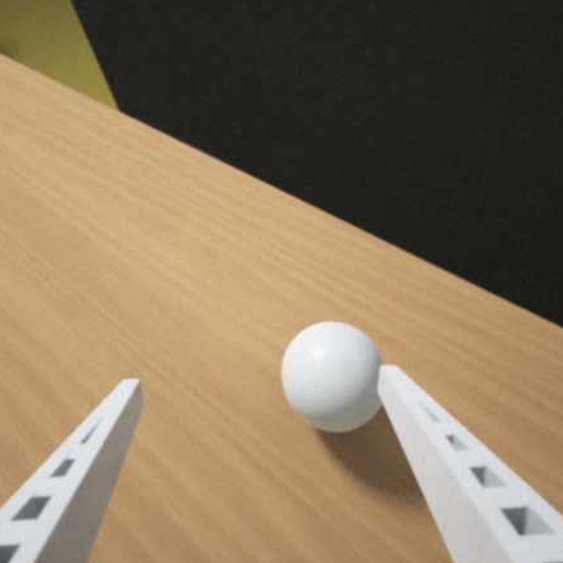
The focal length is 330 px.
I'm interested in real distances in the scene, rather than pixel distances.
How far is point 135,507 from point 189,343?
0.06 metres

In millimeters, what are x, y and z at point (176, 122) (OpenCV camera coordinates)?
(-194, -294, 590)

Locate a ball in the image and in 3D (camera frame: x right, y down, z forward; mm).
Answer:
(333,377), at (17, 31, 113)

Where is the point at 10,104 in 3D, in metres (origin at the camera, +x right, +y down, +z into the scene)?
(-0.222, -0.145, 0.257)

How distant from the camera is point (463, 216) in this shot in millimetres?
400

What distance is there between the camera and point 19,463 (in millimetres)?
134

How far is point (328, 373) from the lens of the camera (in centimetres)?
11.4

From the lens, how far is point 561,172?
307 mm

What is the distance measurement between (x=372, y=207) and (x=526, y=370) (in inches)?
13.82

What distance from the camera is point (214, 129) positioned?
0.54 m

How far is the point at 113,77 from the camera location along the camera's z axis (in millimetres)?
598

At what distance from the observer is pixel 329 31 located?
323 millimetres

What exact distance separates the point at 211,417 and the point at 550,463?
13.4 cm

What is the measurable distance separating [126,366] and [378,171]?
0.38 meters

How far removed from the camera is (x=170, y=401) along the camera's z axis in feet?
0.48
